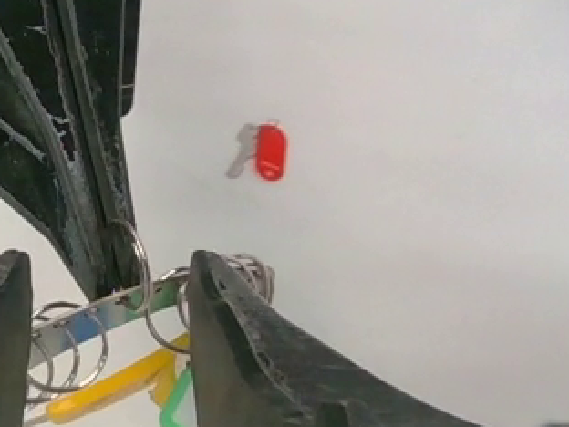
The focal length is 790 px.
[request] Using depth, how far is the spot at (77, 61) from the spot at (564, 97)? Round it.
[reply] 24 inches
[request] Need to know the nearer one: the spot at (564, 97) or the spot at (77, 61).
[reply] the spot at (77, 61)
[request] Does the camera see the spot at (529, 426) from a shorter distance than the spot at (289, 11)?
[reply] yes
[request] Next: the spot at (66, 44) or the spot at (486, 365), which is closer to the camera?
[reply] the spot at (66, 44)
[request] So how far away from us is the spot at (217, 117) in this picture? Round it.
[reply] 23 inches
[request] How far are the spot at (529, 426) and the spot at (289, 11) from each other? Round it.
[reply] 14 inches
